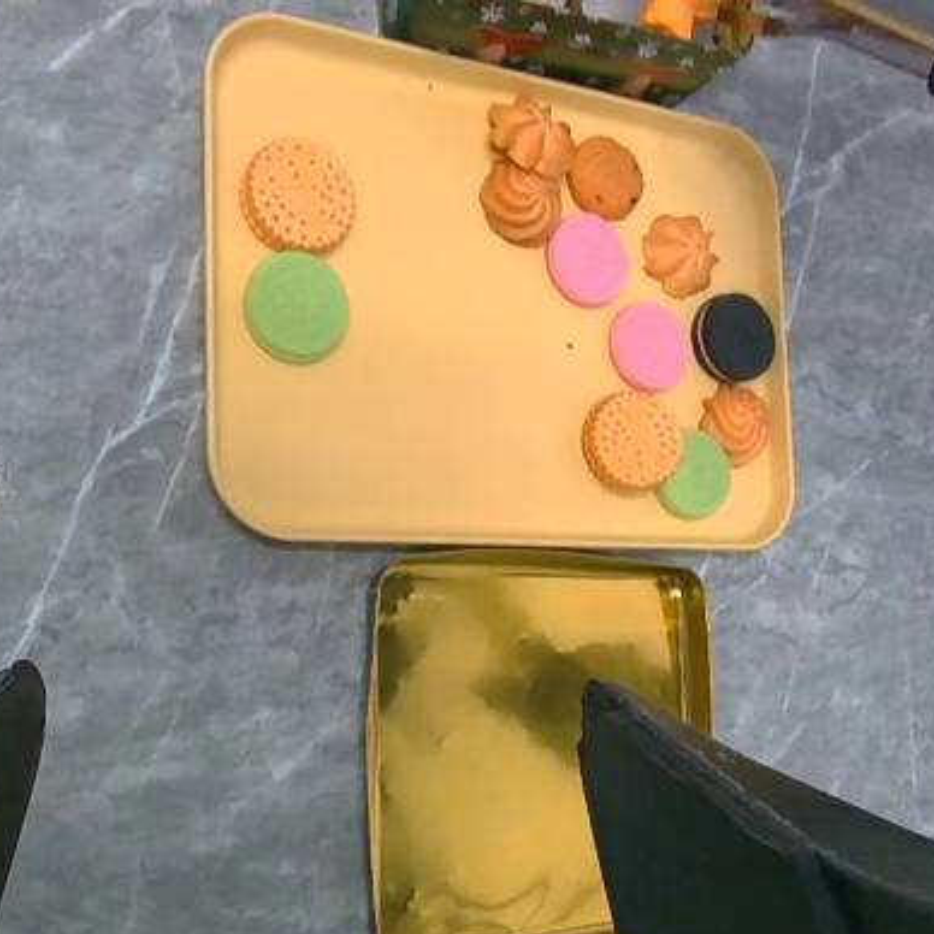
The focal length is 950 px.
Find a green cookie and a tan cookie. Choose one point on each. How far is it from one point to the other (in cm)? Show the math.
Green cookie: pixel (292, 302), depth ≈ 38.7 cm
Tan cookie: pixel (297, 191), depth ≈ 38.7 cm
Gap in the image plane ≈ 4.6 cm
Depth gap = 38.7 - 38.7 = 0.0 cm
Total distance = √(gap in the image plane² + depth gap²) = √(4.6² + 0.0²) = 4.6 cm
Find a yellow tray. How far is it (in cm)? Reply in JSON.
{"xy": [489, 636], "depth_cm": 42.0}
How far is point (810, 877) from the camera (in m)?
0.076
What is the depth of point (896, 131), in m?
0.551
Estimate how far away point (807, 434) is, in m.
0.507
